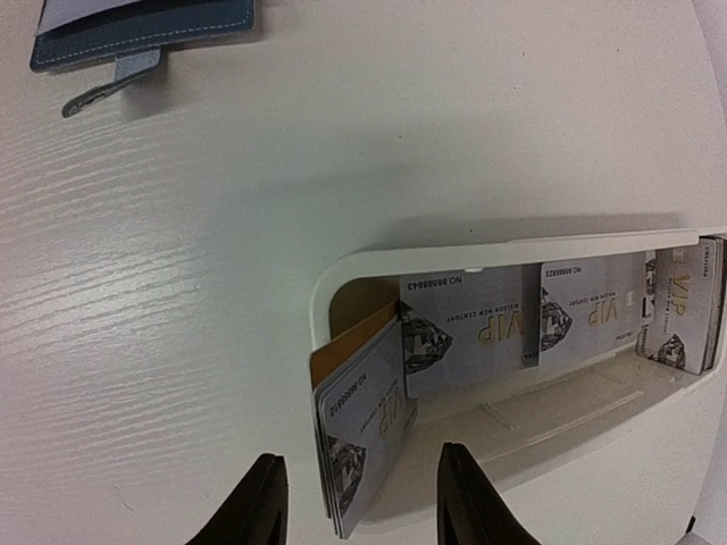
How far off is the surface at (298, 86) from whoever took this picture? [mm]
155 millimetres
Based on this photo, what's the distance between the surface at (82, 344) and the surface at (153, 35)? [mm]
136 millimetres
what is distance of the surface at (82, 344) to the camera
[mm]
142 millimetres
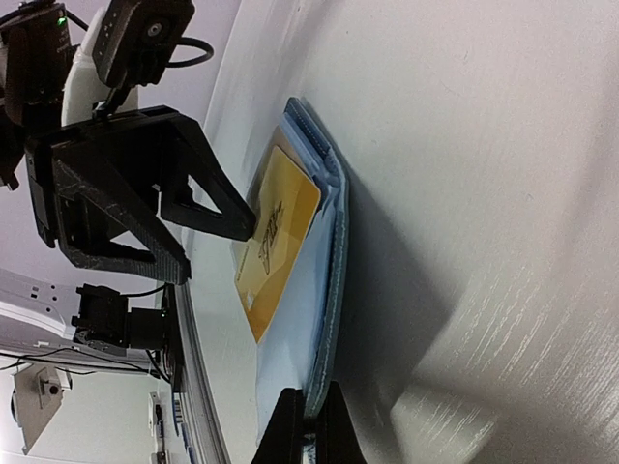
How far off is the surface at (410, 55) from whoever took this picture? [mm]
99 millimetres
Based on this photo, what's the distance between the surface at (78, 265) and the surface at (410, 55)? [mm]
179 millimetres
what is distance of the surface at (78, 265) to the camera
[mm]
146 millimetres
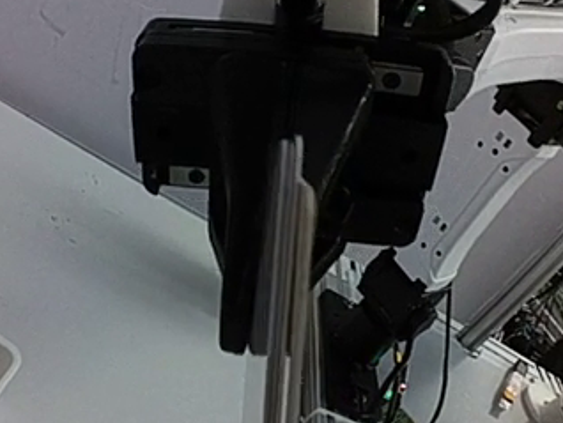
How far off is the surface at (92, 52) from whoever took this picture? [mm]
710 millimetres
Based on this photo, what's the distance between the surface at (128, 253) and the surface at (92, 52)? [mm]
269 millimetres
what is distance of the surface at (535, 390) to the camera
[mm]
913 millimetres
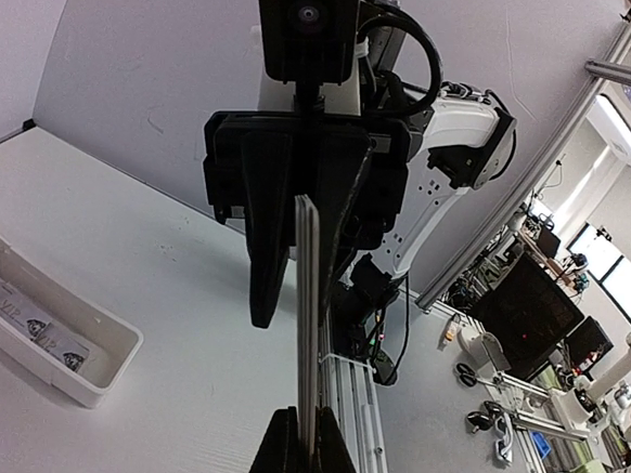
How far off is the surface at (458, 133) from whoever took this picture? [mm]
380 millimetres
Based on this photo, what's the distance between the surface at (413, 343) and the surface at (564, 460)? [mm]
2656 millimetres
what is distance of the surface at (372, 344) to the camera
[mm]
672 millimetres
